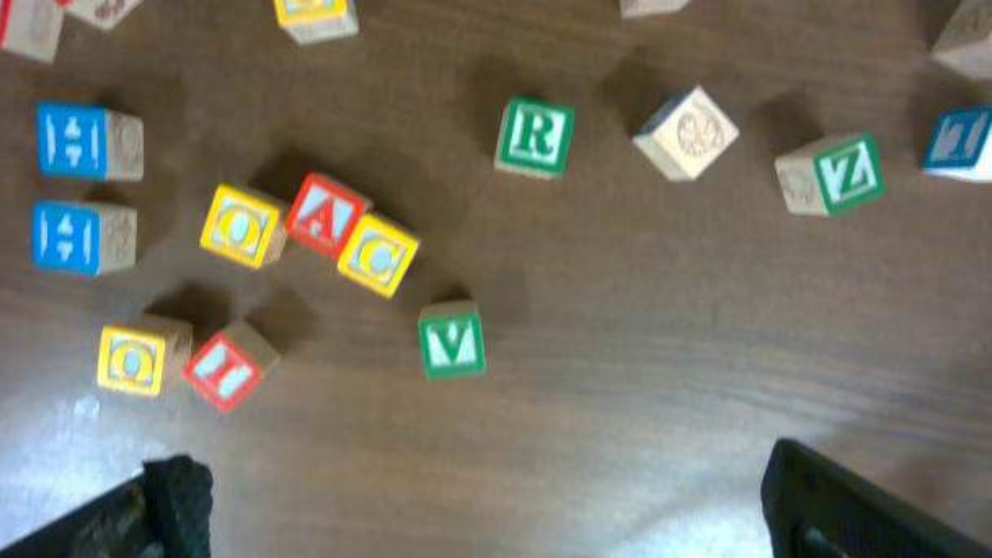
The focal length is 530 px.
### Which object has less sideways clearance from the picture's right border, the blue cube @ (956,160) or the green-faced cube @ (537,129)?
The blue cube

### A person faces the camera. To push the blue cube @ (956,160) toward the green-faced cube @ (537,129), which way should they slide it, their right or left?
Right

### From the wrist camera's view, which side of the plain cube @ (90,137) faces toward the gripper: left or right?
Right

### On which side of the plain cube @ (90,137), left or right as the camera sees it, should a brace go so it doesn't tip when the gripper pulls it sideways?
Right

